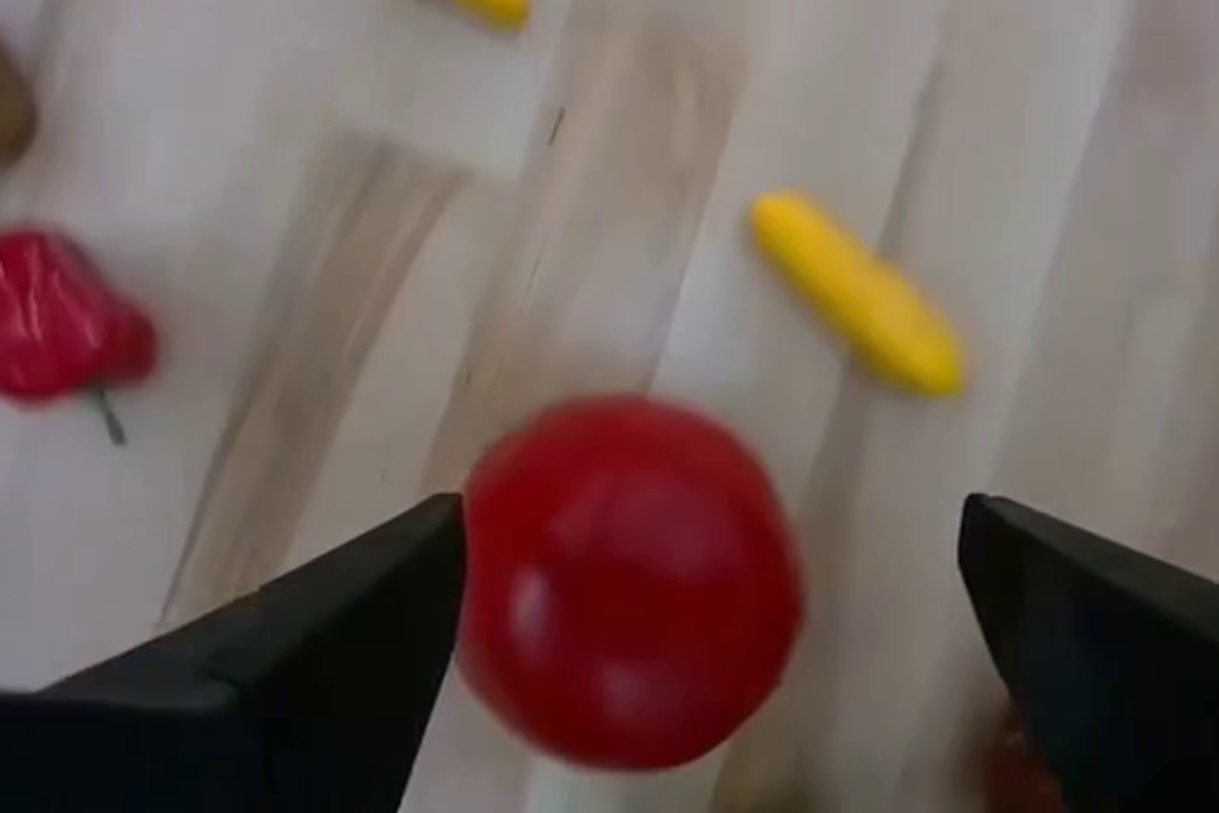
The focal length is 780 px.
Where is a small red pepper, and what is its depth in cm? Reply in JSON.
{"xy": [60, 334], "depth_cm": 14.0}
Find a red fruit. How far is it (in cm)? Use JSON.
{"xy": [633, 573], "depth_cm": 12.6}
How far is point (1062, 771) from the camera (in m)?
0.09
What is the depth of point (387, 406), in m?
0.17
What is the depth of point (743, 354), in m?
0.18
